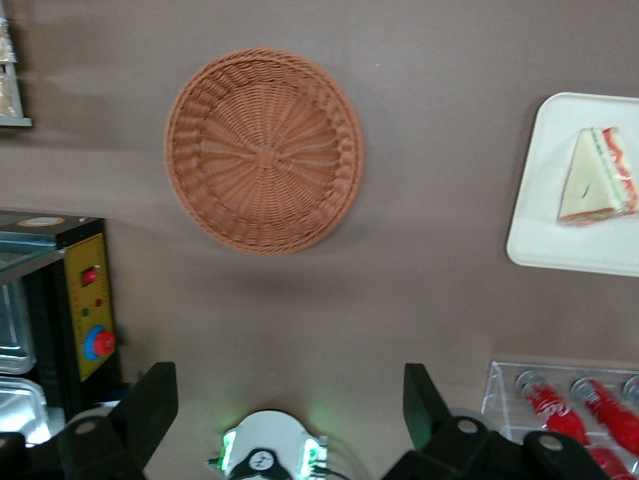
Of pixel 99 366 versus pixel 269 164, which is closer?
pixel 269 164

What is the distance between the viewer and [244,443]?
0.69 meters

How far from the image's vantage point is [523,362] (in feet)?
2.27

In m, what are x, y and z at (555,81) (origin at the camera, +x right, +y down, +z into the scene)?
(0.340, -0.238, 0.560)

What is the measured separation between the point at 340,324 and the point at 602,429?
1.515ft

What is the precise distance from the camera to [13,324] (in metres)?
0.60

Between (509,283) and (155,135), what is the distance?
2.077 feet

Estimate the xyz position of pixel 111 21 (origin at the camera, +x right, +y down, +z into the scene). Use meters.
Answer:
(-0.315, -0.333, 0.574)

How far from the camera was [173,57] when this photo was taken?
1.912 feet

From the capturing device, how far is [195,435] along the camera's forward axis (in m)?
0.79

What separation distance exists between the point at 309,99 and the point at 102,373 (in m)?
0.59

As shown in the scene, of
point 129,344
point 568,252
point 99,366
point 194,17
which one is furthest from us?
point 129,344

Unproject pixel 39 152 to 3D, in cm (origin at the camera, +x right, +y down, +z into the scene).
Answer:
(-46.8, -15.3, 63.7)

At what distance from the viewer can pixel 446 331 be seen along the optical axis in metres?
0.69

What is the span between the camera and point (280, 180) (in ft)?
2.02

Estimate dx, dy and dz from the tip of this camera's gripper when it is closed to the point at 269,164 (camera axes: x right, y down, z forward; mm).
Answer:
(-71, -179, 446)

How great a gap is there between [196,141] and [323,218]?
0.23 metres

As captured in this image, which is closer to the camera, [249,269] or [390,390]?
[249,269]

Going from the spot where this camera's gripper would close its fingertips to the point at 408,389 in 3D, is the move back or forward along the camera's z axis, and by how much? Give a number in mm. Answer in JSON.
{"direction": "back", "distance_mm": 26}

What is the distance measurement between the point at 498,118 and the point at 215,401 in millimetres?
711

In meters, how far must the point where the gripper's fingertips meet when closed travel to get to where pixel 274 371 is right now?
0.60

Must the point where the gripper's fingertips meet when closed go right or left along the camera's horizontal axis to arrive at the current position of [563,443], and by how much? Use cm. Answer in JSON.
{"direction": "right", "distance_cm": 7.1}

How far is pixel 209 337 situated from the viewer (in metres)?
0.72

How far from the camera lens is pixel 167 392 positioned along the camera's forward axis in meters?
0.14

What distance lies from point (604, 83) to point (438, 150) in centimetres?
24.7

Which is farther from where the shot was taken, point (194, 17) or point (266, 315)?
point (266, 315)

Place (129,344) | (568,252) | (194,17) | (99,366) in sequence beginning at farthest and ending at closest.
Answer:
(129,344) > (99,366) > (568,252) > (194,17)
